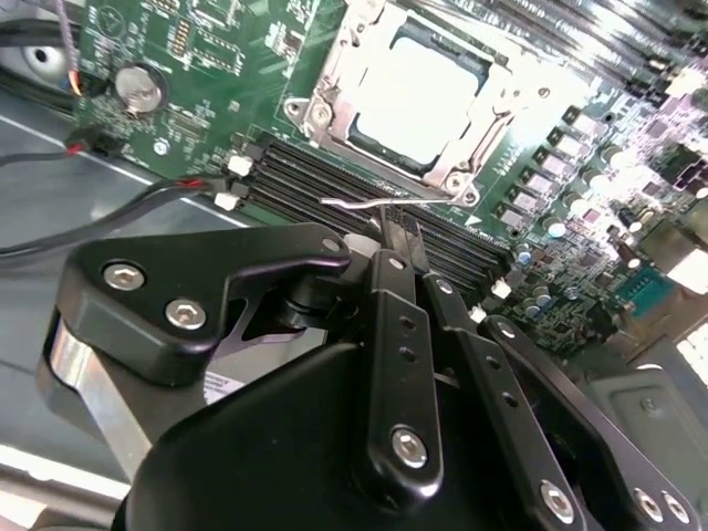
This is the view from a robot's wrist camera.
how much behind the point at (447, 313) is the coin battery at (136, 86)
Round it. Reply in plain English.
My estimate is 8 cm.
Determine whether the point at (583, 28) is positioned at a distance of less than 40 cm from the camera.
yes
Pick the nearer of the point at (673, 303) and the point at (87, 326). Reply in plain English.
Pretty sure it's the point at (87, 326).
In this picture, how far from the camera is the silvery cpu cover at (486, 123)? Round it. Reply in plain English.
About 19 cm.
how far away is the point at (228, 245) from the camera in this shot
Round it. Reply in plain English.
Looks like 10 cm.
